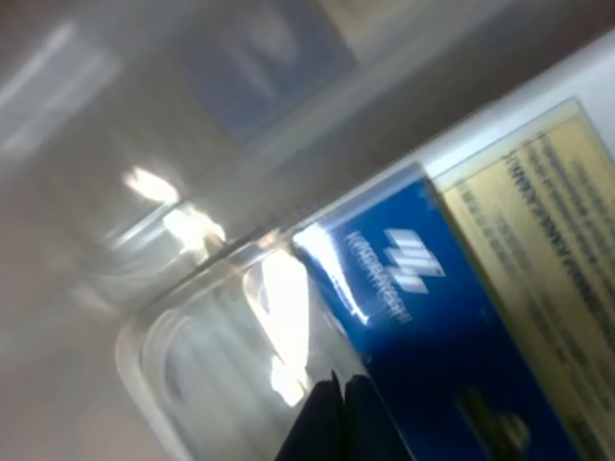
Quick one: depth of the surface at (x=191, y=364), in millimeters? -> Around 154 mm
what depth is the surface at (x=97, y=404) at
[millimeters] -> Around 168 mm
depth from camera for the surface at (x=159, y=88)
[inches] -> Around 5.7 in
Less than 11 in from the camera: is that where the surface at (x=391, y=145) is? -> Yes
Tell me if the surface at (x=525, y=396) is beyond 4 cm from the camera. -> Yes
